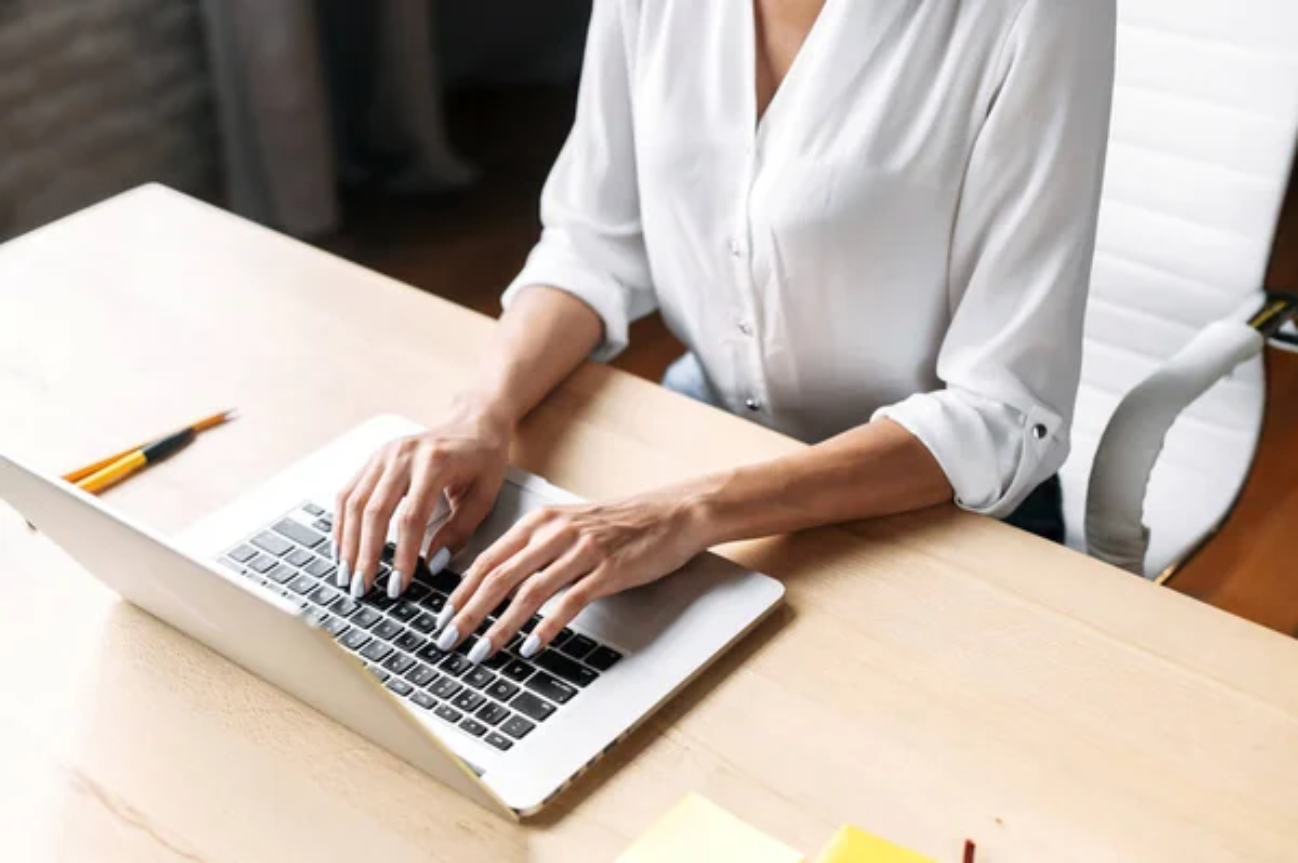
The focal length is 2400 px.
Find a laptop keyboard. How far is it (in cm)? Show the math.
Location: (412, 630)
Endpoints: (234, 548), (567, 704)
Size in the image = sqrt((567 - 234)^2 + (704 - 548)^2) = 368 px
Physical size: about 21.9 cm
Depth = focal length * physical size / size in the image = 2400 * 21.9 / 368 = 142.8 cm
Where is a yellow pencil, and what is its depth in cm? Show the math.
Location: (141, 455)
Endpoints: (68, 481), (234, 414)
Size in the image = sqrt((234 - 68)^2 + (481 - 414)^2) = 179 px
Physical size: about 12.1 cm
Depth = focal length * physical size / size in the image = 2400 * 12.1 / 179 = 162.2 cm
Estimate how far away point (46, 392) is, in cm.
170.2
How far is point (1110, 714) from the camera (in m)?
1.390
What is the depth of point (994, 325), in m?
1.637
